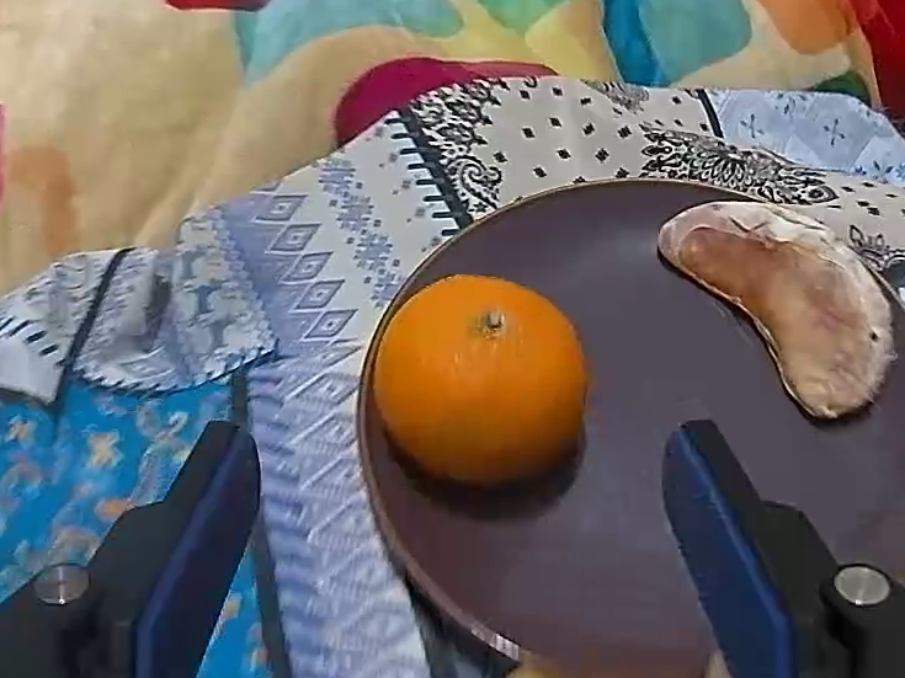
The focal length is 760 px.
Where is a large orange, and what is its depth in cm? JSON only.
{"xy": [478, 367], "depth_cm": 20.4}
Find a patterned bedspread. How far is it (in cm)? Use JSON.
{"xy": [47, 60], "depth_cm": 44.2}
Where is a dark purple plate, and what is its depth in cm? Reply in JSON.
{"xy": [560, 572], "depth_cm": 20.4}
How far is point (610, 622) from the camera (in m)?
0.189
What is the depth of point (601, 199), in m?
0.296
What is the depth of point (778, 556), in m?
0.081
